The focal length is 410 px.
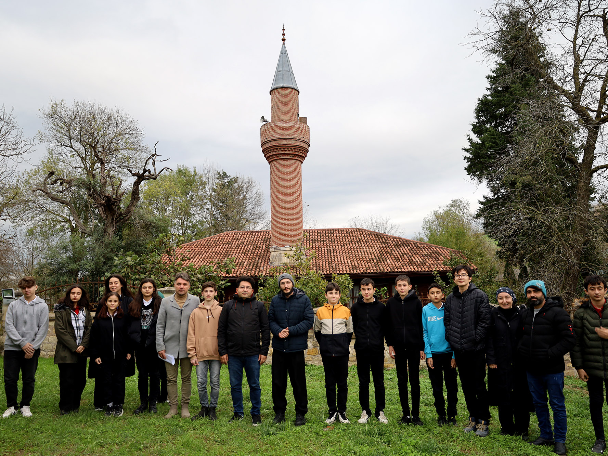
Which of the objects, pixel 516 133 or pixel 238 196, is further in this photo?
pixel 238 196

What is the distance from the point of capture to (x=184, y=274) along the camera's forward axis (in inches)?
208

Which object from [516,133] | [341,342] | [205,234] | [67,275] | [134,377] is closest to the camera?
[341,342]

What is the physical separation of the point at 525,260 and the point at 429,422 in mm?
9293

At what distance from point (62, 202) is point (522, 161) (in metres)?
20.8

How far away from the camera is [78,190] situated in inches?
861

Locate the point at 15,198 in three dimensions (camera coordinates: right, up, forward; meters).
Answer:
(-15.39, 1.58, 21.88)

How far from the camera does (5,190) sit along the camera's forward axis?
63.8 ft

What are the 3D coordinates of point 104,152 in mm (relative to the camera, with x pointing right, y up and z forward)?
(-11319, 4310, 23304)

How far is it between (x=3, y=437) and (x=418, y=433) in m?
4.42

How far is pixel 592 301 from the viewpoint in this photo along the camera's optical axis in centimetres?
427

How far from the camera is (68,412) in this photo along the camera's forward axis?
17.0 ft

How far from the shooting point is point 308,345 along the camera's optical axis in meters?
9.09

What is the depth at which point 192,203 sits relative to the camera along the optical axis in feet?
105

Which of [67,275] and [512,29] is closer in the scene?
[512,29]

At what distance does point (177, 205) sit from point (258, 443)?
28.4 metres

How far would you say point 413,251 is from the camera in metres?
20.0

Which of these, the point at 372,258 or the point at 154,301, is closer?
the point at 154,301

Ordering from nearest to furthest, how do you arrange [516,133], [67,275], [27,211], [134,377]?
1. [134,377]
2. [516,133]
3. [67,275]
4. [27,211]

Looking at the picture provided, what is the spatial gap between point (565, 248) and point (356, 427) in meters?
9.63

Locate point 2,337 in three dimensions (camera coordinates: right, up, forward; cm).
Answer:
(-718, -261, 977)

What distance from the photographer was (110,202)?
20.4 metres

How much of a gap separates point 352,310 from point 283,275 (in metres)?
0.97
